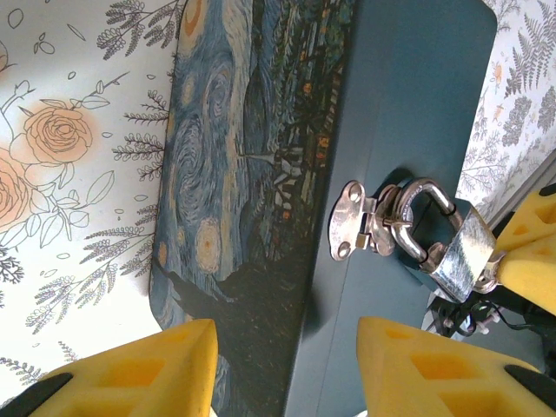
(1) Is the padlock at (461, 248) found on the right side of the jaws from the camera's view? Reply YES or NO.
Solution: YES
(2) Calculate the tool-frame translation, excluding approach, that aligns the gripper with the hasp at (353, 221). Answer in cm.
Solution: You'd move 1.8 cm right and 2.7 cm up.
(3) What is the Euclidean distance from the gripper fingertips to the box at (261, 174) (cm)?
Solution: Roughly 4.8 cm.
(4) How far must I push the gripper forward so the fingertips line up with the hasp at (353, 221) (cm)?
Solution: Approximately 1.5 cm.
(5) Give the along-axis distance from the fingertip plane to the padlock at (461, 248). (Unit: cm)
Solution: About 2.7 cm, forward only.
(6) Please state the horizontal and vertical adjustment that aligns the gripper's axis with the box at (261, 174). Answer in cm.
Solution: Move the gripper 0.8 cm left and 3.5 cm up.
